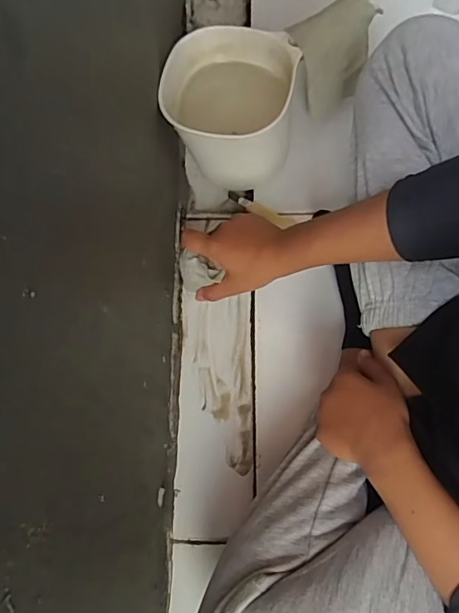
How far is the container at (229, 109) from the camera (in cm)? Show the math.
Edges: (229, 26), (229, 191)
True span ≈ 20.1 cm
Span in the image = 191 - 26 = 165 px
Focal length ≈ 470 px
Distance from the camera = focal length · true span / span in the image = 470 · 20.1 / 165 = 57.3 cm
